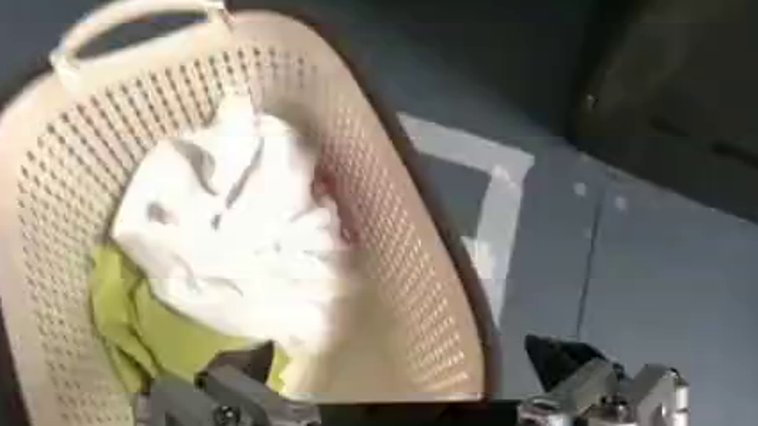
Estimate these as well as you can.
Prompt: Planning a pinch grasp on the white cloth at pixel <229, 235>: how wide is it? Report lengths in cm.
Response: approx. 21.1 cm

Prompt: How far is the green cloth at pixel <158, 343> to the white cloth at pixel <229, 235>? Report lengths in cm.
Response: approx. 10.4 cm

